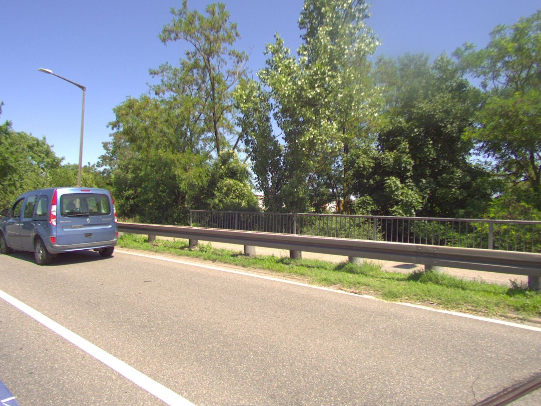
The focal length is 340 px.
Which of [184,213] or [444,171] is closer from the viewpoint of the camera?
[444,171]

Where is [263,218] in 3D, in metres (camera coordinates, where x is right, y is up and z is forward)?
(-0.28, -0.56, 12.98)

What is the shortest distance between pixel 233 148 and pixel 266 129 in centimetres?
414

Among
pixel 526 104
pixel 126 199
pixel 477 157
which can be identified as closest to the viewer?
pixel 126 199

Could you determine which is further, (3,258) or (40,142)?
(40,142)

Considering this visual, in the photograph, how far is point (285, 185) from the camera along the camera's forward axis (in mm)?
11488

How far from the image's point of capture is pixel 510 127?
1110cm

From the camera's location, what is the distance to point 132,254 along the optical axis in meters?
9.07

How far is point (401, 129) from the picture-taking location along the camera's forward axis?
487 inches

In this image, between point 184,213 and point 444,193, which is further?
point 184,213

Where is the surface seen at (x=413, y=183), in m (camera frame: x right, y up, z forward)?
(4.88, 0.66, 11.92)

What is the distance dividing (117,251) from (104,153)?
1167 inches

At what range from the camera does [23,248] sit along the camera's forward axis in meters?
8.14

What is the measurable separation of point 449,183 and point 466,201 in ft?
8.46

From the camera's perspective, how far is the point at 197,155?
13457 millimetres

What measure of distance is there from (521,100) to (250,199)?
1003 cm

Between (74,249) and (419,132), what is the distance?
11.0m

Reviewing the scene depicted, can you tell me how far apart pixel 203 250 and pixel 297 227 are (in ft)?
12.0

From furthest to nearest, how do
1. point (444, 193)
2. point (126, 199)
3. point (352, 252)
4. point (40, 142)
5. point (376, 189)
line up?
point (40, 142), point (376, 189), point (444, 193), point (126, 199), point (352, 252)

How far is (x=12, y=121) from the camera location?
70.9 feet

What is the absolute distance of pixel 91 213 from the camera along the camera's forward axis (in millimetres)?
7799

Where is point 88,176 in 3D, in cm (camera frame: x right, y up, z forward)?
(-1551, 219, 2779)

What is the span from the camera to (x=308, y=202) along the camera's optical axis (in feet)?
37.4
